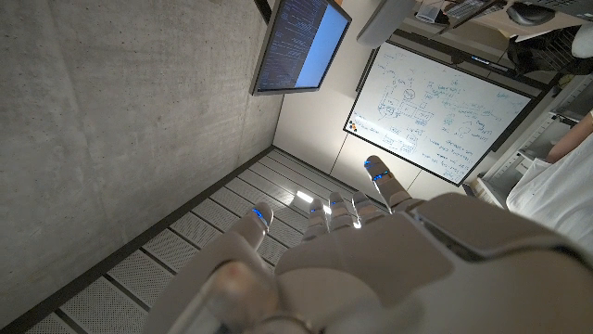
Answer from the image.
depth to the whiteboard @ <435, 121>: 176.8 centimeters
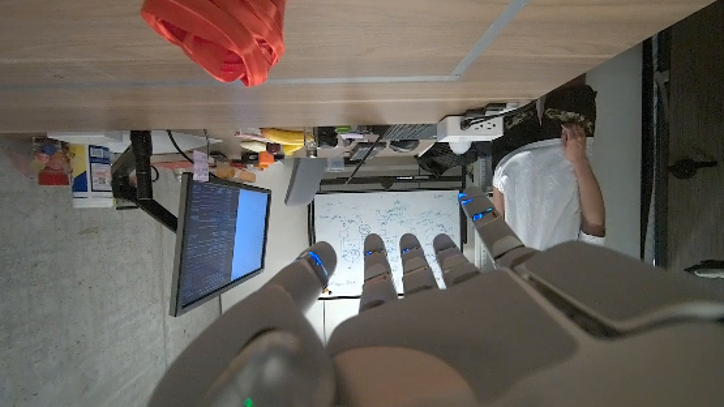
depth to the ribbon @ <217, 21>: 20.5 centimeters
